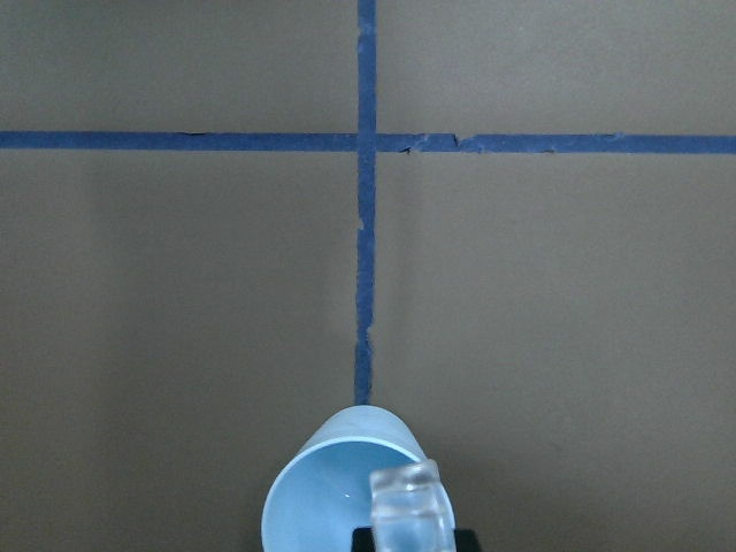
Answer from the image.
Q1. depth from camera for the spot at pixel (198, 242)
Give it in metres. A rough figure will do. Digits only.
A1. 0.29

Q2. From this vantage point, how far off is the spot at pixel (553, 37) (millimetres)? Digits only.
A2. 283

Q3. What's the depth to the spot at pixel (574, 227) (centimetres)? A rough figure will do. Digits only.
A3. 29

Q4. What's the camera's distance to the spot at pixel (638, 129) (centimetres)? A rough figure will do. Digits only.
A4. 28

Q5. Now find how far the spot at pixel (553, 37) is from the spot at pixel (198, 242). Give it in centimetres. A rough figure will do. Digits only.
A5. 22

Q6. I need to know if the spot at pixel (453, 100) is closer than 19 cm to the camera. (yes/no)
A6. No.

